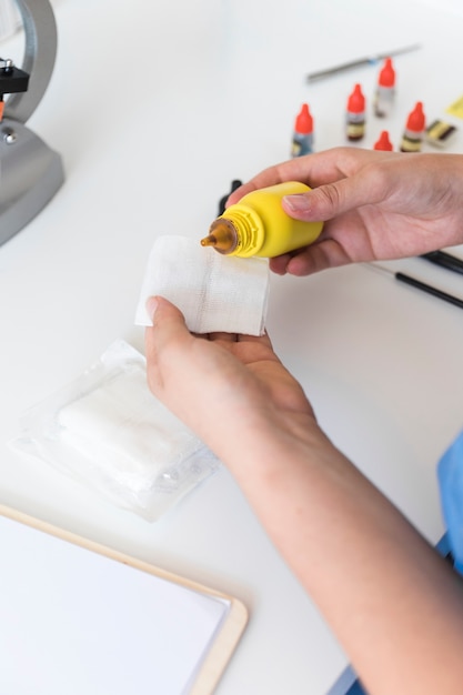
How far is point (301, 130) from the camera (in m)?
0.95
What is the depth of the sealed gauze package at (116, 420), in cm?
65.9
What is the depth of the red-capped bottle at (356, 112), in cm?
98.7
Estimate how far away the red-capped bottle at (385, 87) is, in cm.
104.3
